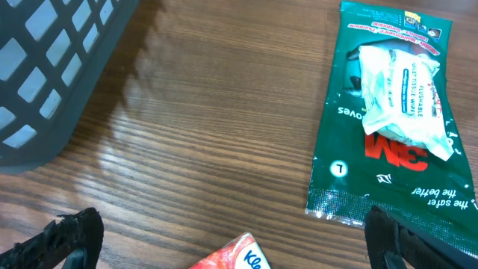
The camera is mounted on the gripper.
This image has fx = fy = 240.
The in-plane displacement between the gripper axis and the red-and-white packet amounts to 0.2 cm right and 8.0 cm down.
Depth-wise, along the approach, the red-and-white packet lies in front of the fingers by 4.6 cm.
